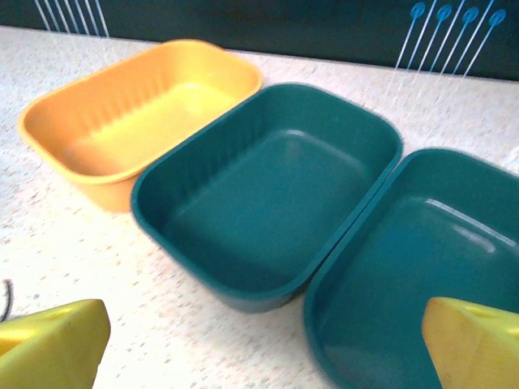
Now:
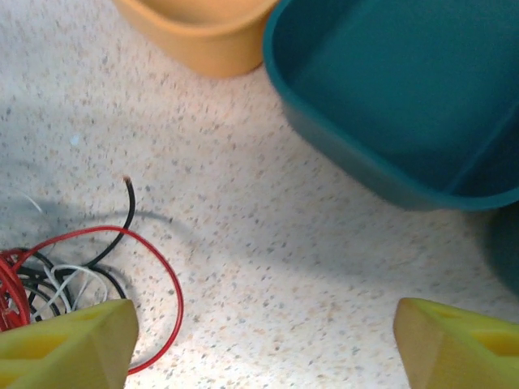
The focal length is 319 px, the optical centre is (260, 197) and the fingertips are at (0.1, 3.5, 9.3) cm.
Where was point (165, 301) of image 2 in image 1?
out of view
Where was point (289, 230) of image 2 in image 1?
[149, 332]
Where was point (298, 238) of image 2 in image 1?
[155, 339]
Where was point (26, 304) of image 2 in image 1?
out of view
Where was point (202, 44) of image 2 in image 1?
[99, 187]
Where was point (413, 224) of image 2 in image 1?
[252, 325]
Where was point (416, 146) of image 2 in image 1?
[258, 263]
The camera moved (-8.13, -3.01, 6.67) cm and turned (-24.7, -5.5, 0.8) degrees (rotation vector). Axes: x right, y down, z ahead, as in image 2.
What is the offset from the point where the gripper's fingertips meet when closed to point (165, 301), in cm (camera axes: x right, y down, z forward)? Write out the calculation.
Same point in image 1: out of view, so can't triangulate
Depth ≈ 20.7 cm
Right of the camera = (x - centre x) · depth / focal length = (165 - 260) · 20.7 / 319 = -6.2 cm
Down from the camera = (y - centre y) · depth / focal length = (301 - 197) · 20.7 / 319 = 6.7 cm
From the fingertips = (right, down, depth) - fingertips = (-6.2, 6.7, 20.7) - (0.1, 3.5, 9.3) = (-6.3, 3.2, 11.4) cm
Would the fingertips close on that exact spot? no
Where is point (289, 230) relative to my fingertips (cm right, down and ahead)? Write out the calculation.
Same point in image 1: (149, 332)
Lens distortion: small
Without the rotation = (149, 332) rotated by (24.7, 5.5, -0.8) degrees = (191, 187)
Parallax in x = 191 - 289 = -98 px
Pixels from centre = 191 - 260 = -69 px
Depth = (focal length · move right - pixels from centre · move ahead) / parallax = (319 · (-8.13) - (-69) · 6.67) / (-98) = (-2593.47 - (-460.23)) / (-98) = -2133.24 / (-98) = 21.8 cm
Right of the camera = (x - centre x) · depth / focal length = (289 - 260) · 21.8 / 319 = 2.0 cm
Down from the camera = (y - centre y) · depth / focal length = (230 - 197) · 21.8 / 319 = 2.3 cm
From the fingertips = (right, down, depth) - fingertips = (2.0, 2.3, 21.8) - (0.1, 3.5, 9.3) = (1.9, -1.2, 12.5) cm
Would the fingertips close on that exact spot? no
